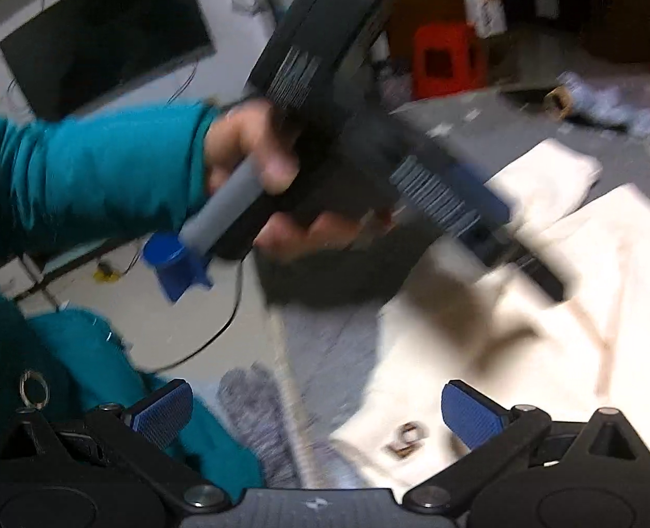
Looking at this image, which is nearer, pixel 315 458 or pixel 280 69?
pixel 280 69

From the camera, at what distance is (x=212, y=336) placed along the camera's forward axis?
3.826 ft

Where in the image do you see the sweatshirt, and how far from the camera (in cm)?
[602, 305], 20.8 cm

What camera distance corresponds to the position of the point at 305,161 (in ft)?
0.66

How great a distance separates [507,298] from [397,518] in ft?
0.70

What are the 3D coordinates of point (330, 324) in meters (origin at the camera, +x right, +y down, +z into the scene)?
(0.003, 0.041, 0.256)

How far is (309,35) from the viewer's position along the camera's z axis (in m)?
0.15

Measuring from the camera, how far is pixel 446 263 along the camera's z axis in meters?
0.27

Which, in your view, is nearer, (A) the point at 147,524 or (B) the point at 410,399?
(A) the point at 147,524

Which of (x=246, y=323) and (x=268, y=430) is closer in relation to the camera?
(x=268, y=430)

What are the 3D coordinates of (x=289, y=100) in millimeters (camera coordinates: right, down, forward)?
(-16, -75, 166)

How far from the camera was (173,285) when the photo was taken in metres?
1.29

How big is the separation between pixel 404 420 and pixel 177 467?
0.510 feet

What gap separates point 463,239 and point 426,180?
28 millimetres

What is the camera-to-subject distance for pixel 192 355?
113.1cm

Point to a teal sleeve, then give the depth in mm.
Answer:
[57, 180], 235 mm

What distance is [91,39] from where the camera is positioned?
148.7cm

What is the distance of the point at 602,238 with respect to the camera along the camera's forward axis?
24.8 centimetres

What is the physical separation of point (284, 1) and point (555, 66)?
2330 millimetres
